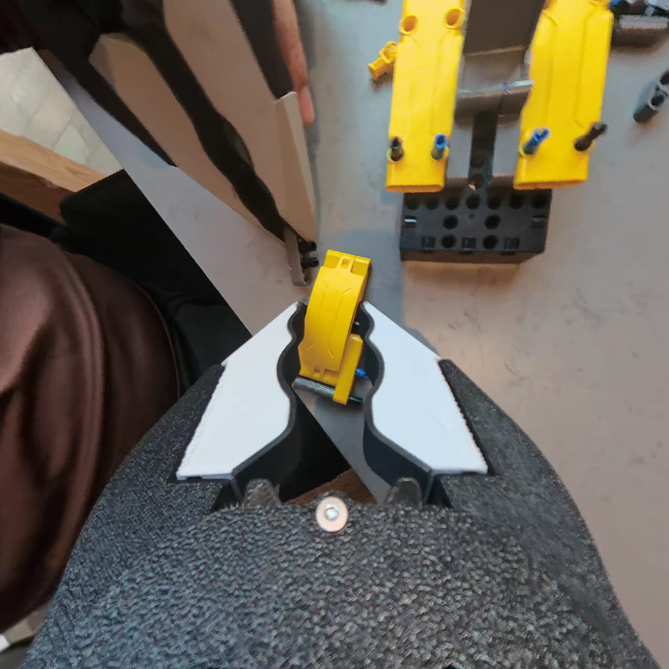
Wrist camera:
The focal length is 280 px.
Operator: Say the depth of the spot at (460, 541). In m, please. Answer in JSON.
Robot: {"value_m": 0.048}
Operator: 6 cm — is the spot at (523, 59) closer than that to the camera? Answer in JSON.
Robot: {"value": false}
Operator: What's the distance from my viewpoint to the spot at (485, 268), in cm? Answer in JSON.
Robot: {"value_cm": 13.9}
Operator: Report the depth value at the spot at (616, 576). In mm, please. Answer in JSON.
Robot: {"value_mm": 133}
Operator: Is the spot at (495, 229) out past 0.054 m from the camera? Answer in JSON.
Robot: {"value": true}
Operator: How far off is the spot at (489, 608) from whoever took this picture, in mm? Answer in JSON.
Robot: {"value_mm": 41}
